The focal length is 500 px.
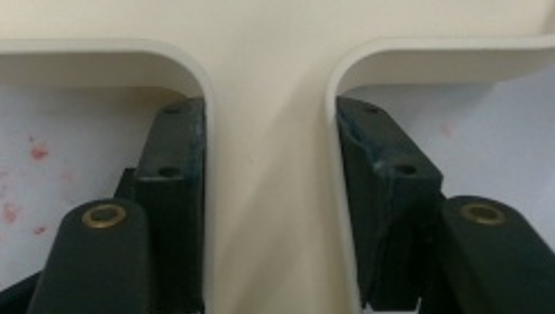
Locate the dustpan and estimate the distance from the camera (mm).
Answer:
(260, 3), 121 mm

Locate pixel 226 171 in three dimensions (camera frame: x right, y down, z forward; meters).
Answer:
(-0.011, 0.003, 0.104)

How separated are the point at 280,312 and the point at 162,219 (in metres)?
0.034

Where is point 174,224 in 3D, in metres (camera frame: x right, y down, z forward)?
(-0.016, 0.010, 0.074)

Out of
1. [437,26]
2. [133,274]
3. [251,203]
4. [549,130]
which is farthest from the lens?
[549,130]

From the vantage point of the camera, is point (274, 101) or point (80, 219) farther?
point (274, 101)

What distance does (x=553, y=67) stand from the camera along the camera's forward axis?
0.481 ft

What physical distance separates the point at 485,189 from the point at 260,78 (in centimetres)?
7.1

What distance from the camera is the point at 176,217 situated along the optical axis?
2.92 inches

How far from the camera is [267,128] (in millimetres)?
108

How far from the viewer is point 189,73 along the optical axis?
0.100 meters

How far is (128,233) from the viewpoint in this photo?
67 millimetres

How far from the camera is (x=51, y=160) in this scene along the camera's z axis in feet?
0.430

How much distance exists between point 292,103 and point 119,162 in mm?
53

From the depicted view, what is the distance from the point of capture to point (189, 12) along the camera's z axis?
4.66 inches

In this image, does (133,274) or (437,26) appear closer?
(133,274)

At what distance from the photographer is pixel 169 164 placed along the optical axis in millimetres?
77

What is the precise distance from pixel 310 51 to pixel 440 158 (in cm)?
5.0
